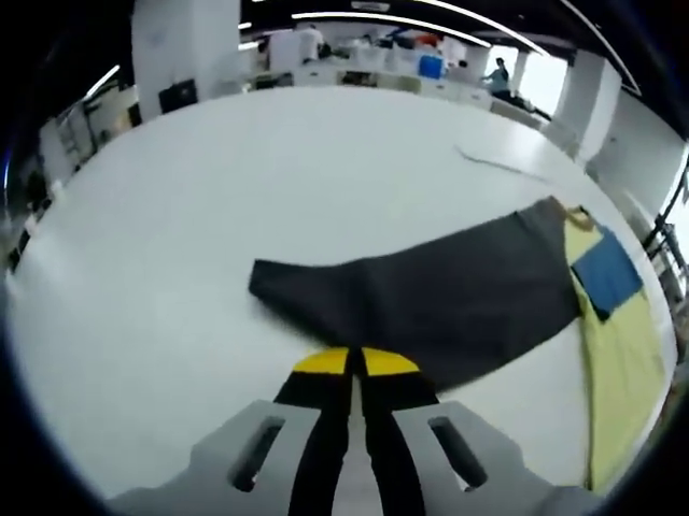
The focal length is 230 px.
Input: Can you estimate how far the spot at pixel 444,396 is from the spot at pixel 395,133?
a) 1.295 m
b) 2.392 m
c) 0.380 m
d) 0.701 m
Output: c)
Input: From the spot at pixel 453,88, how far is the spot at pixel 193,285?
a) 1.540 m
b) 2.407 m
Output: b)
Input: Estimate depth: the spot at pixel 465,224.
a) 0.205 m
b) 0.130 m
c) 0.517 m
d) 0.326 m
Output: a)
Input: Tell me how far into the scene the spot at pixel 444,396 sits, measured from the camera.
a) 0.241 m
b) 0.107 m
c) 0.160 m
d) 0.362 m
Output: b)
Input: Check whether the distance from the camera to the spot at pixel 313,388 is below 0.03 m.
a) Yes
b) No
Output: b)
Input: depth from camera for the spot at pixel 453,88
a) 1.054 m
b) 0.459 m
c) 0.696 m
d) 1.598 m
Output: d)
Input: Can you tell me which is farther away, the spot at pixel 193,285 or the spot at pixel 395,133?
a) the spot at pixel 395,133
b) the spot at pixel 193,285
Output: a)
